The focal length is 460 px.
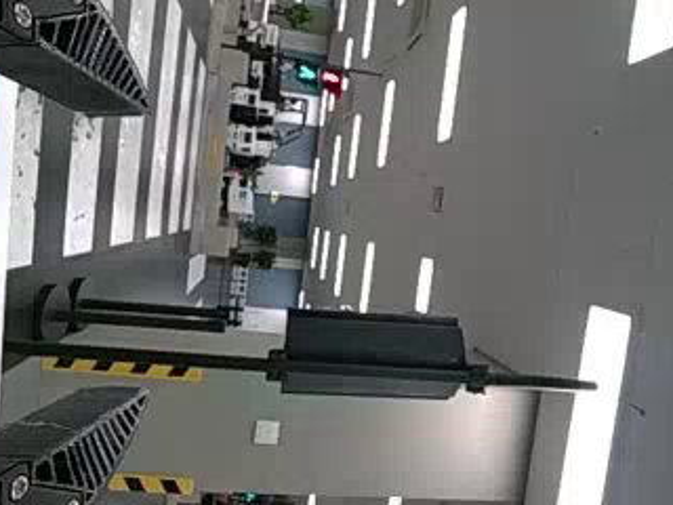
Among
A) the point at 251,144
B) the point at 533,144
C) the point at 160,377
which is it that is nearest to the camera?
the point at 160,377

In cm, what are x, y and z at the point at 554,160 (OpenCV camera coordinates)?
(127.8, -54.1, 272.1)

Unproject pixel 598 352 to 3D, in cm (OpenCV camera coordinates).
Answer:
(123.9, 47.4, 219.9)

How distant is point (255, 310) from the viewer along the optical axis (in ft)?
37.370

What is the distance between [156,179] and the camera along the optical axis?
402.9 cm

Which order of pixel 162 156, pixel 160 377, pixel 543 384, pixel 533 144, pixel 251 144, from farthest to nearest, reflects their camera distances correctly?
pixel 251 144 > pixel 162 156 > pixel 533 144 > pixel 160 377 > pixel 543 384

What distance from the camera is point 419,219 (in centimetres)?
489.0

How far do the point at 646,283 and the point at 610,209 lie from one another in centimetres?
42.3

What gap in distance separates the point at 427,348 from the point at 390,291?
3.896 m

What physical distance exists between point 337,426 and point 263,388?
17.46 inches

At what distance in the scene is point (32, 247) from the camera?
6.526ft

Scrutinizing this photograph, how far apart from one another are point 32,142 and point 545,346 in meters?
2.789

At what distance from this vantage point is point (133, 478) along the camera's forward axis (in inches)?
90.24

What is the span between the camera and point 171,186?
4.704 meters

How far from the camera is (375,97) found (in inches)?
290.35

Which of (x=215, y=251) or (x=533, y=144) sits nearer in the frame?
(x=533, y=144)

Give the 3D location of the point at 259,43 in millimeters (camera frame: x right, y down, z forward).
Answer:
(-1322, -3595, 7715)

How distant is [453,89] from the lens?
4291 mm

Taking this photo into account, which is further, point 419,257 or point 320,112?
point 320,112

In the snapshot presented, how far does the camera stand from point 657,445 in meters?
1.849

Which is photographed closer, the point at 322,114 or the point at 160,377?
the point at 160,377

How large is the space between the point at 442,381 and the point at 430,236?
2.944 metres

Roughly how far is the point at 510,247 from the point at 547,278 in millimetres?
474
